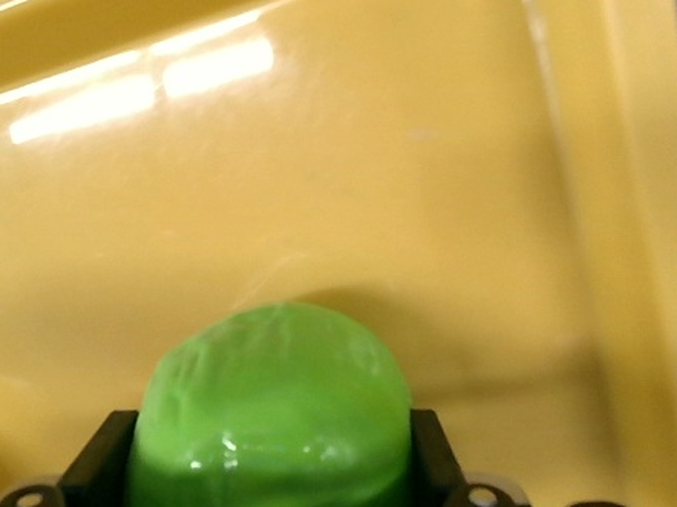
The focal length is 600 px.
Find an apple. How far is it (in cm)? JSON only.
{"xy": [270, 438], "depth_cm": 12.0}
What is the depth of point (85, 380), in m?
0.20
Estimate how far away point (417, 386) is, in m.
0.17
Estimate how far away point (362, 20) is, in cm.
15.7
